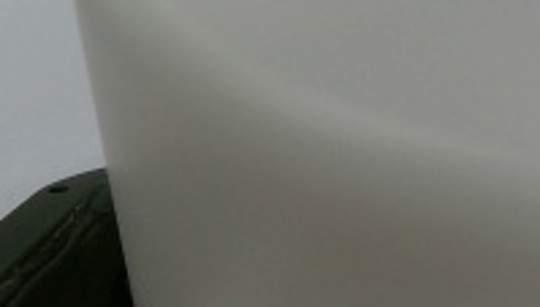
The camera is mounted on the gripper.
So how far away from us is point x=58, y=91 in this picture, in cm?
22.7
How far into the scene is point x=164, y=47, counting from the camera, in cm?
5.1
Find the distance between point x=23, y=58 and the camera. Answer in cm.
23.9
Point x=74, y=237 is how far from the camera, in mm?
80
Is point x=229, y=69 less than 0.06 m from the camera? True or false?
True
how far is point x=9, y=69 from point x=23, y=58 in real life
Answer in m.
0.007
